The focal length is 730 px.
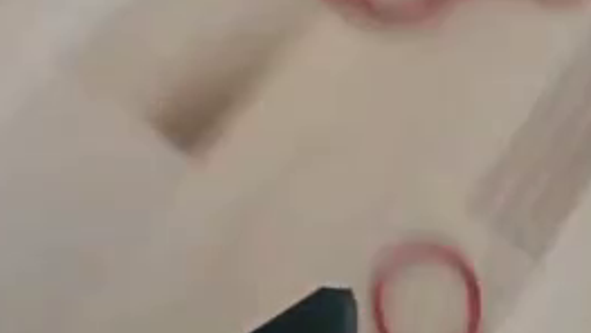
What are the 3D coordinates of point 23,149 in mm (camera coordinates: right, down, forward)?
(-70, -4, 209)

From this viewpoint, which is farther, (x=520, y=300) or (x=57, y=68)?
(x=57, y=68)

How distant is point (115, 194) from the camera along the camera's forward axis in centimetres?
20.4

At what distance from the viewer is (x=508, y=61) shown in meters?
0.212

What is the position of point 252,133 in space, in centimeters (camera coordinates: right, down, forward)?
(-1.1, -0.9, 20.8)

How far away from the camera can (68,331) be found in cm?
19.5

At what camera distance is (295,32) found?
8.51 inches

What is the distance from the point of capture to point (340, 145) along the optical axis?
0.206m

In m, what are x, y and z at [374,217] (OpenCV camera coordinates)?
(0.022, 0.014, 0.200)

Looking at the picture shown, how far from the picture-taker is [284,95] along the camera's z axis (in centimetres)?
21.1

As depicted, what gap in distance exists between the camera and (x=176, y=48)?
0.216 meters

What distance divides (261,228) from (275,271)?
0.012 meters

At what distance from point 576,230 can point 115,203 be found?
12.6 cm

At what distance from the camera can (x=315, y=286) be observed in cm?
19.5

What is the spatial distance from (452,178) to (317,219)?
3.9cm

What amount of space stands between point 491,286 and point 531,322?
0.58 inches

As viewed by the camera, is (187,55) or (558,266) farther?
(187,55)

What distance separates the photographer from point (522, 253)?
19.5 cm

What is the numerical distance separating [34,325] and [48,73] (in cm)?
6.7

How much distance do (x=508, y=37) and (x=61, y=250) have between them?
0.452 feet

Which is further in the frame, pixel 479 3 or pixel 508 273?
pixel 479 3
